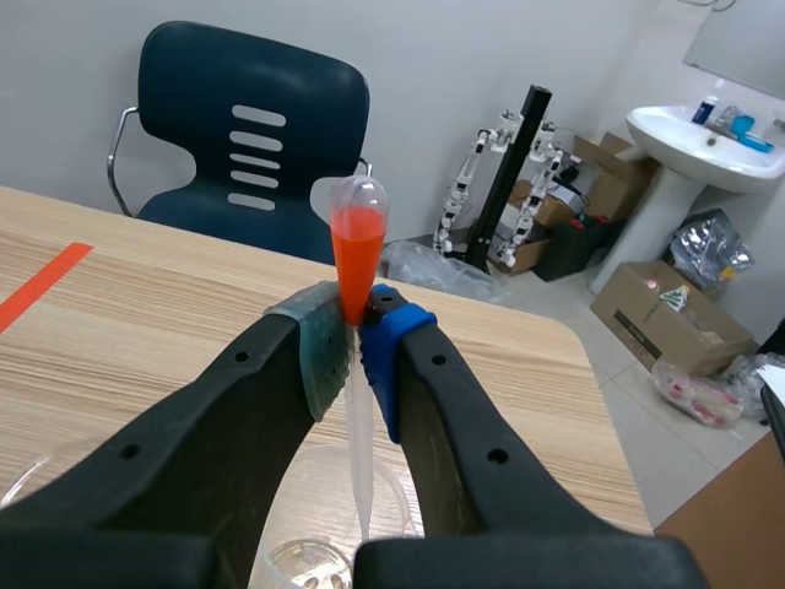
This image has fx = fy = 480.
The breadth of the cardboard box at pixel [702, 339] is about 0.475 metres.
